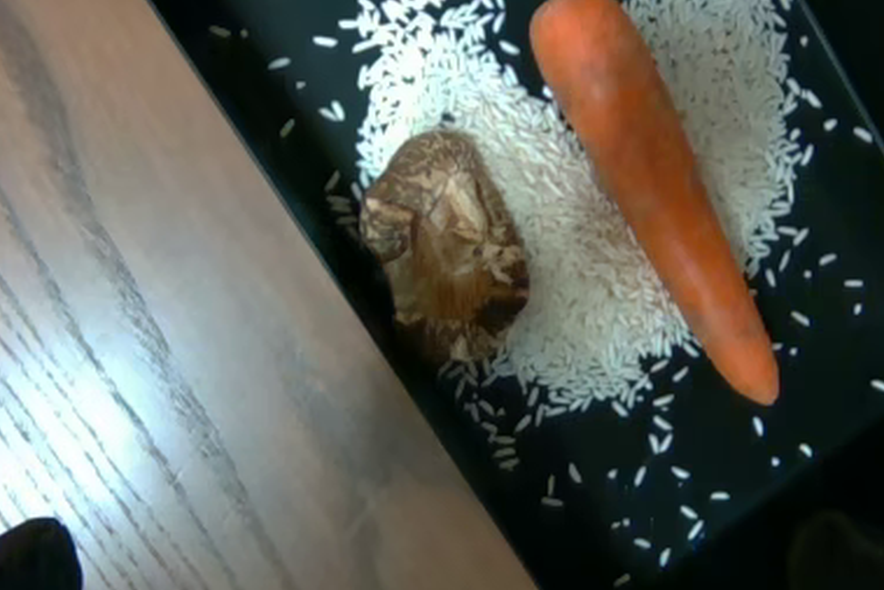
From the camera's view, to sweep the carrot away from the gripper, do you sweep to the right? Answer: Yes.
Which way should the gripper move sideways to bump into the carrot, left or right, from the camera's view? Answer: Right.
